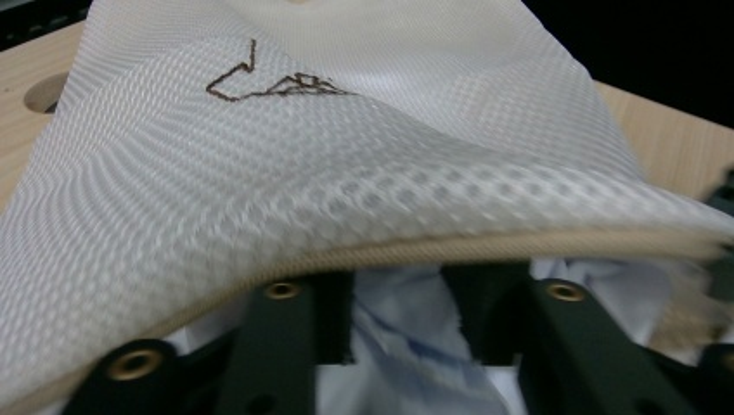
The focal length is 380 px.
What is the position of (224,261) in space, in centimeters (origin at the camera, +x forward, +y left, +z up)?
(7.8, 3.0, -1.1)

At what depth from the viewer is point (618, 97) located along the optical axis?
27.4 cm

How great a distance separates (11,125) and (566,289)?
0.322 meters

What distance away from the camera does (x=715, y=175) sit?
229mm

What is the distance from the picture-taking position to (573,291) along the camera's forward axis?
0.071 m

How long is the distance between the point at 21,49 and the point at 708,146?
0.504 meters

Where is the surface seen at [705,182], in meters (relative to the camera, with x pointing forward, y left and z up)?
(0.226, -0.205, 0.015)

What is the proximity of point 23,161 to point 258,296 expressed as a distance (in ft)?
0.780

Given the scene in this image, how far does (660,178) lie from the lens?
0.228m

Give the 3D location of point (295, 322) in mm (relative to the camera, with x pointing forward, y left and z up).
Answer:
(66, 13, -20)

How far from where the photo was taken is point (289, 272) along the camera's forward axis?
0.079m

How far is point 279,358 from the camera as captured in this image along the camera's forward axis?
0.057 metres

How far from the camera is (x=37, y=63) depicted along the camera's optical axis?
28.1 cm

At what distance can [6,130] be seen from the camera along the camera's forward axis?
23.6cm

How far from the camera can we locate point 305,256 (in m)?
0.077
